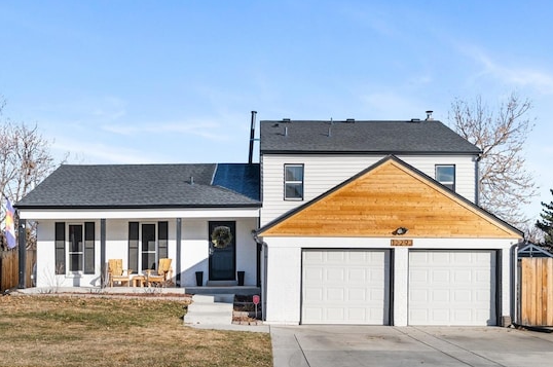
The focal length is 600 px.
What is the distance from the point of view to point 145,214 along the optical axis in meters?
21.7

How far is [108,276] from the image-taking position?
854 inches

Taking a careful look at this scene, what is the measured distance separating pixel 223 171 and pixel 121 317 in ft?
35.3

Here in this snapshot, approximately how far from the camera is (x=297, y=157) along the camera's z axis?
2223 centimetres

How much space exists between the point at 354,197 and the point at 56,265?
12172 mm

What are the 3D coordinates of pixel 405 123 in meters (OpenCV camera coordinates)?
(5.49, -2.53, 25.95)

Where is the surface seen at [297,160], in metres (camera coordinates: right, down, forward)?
(0.77, -0.83, 22.22)

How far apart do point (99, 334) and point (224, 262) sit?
31.4 ft

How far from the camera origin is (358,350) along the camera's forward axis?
12843 millimetres

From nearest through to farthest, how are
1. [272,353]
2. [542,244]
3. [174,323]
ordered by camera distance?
[272,353] < [174,323] < [542,244]

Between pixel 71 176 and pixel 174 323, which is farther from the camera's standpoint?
pixel 71 176

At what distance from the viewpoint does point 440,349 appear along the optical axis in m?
13.2

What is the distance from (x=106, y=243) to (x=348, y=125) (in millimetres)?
10903

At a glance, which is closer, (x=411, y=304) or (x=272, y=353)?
(x=272, y=353)

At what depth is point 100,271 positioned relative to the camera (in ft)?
72.8

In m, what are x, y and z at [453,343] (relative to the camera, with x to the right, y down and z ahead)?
(4.10, 3.71, 14.02)

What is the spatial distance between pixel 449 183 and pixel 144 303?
11889mm

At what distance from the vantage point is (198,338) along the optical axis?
1325 cm

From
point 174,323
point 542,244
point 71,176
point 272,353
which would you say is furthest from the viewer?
point 542,244

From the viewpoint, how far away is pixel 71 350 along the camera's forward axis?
11.4 m

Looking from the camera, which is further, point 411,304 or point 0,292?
point 0,292

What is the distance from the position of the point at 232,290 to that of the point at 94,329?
286 inches

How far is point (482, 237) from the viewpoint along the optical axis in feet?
56.2
